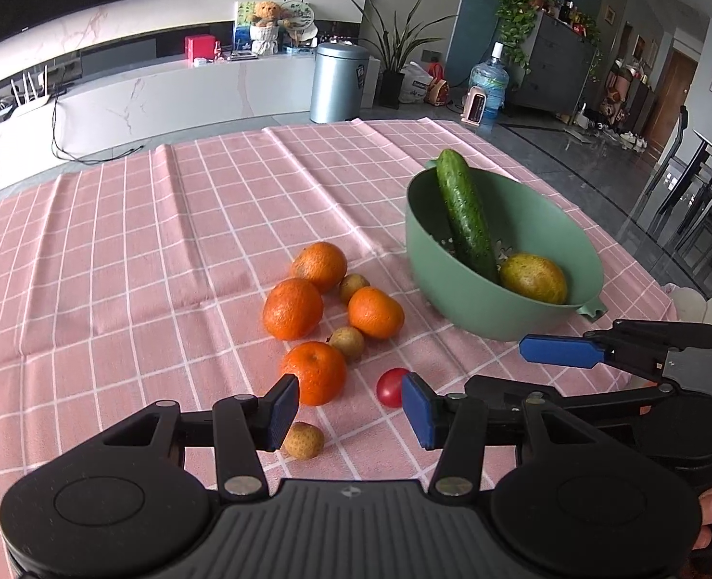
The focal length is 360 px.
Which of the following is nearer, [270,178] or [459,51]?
[270,178]

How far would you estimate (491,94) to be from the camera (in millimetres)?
2068

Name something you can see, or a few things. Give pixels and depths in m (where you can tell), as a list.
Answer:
- cherry tomato [392, 386]
- small brown fruit [303, 440]: 0.195 m

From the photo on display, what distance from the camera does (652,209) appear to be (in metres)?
1.96

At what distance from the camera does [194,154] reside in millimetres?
452

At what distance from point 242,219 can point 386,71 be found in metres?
1.89

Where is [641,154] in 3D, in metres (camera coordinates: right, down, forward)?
(3.947, -1.882, 3.528)

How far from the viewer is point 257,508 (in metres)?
0.05

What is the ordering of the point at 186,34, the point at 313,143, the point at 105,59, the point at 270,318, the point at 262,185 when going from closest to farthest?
the point at 270,318
the point at 262,185
the point at 313,143
the point at 105,59
the point at 186,34

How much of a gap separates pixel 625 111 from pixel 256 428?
18.801ft

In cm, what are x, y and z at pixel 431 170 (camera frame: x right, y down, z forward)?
(7.3, -11.5, 32.9)

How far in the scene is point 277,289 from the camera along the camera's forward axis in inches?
10.05

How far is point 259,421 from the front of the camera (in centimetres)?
9.6

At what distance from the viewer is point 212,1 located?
1208mm

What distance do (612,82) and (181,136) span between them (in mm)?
4984

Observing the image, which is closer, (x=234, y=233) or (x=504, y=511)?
(x=504, y=511)

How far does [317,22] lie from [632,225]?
211.0 cm

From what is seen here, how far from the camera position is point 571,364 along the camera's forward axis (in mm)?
187
